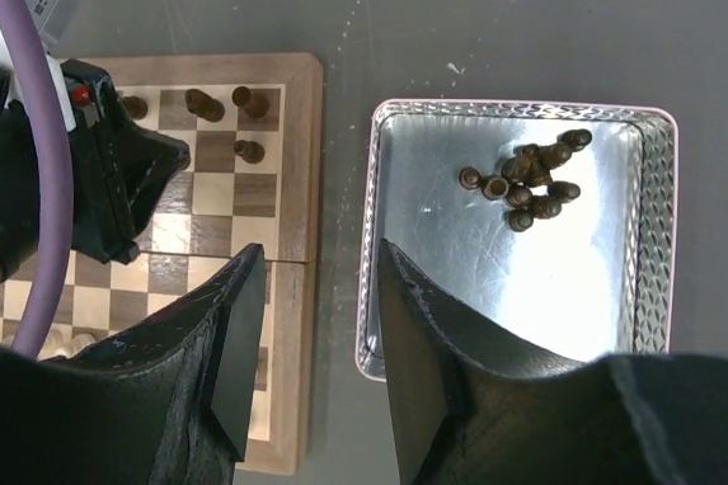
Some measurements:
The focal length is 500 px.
- The grey tray at column 581, row 285 should sit in the middle of the final image. Trimming is not allowed, only adding canvas: which side, right or left?
- right
- To hold on to the dark pawn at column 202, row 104 with a single half-width crop, which side should I cut away, right or left?
- right
